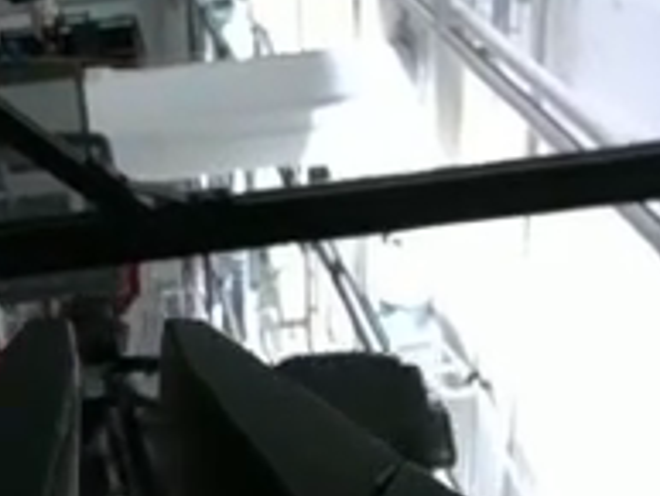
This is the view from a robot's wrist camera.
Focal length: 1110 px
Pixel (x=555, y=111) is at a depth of thirteen feet.
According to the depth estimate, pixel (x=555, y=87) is thirteen feet from the camera.
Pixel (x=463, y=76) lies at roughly fourteen feet from the camera.
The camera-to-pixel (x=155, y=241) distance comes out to three feet.
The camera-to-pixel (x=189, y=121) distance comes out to fourteen feet.
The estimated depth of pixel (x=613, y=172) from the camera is three feet.
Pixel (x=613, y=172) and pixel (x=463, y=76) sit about twelve feet from each other.
